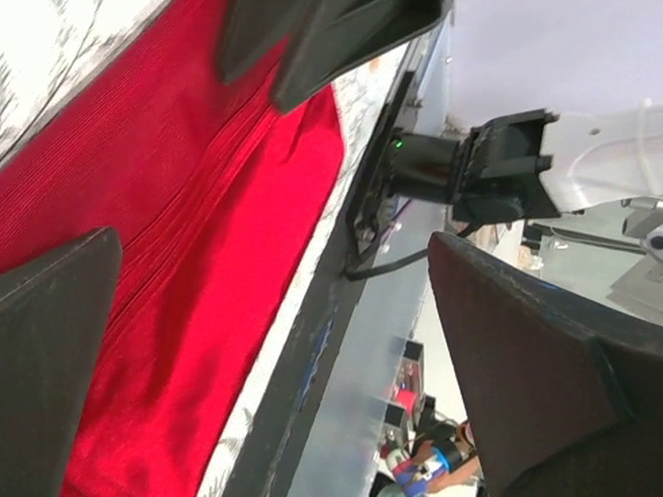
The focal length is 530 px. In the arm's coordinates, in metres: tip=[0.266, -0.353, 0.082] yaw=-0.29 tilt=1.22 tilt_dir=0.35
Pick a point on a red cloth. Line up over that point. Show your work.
Red cloth: at (214, 185)
Going straight down, the gripper lands at: (117, 212)
Error right in the image ~ 0.055 m
Error up in the image ~ -0.006 m (measured parallel to the ground, though from here the point appears above the landing spot)
Image right, in the arm's axes = (cos(yaw), sin(yaw)) = (cos(-0.29), sin(-0.29)) = (0.958, -0.286)
Image up, in the arm's axes = (-sin(yaw), cos(yaw)) = (0.286, 0.958)
Move = error right * image right + error up * image up = 0.055 * (0.958, -0.286) + (-0.006) * (0.286, 0.958) = (0.051, -0.021) m
Goal = tip + move = (0.266, -0.353) + (0.051, -0.021) = (0.317, -0.374) m
Distance to move = sqrt(0.051**2 + (-0.021)**2) = 0.055 m
Lined up already (within 0.02 m)? 0.055 >= 0.02, so no
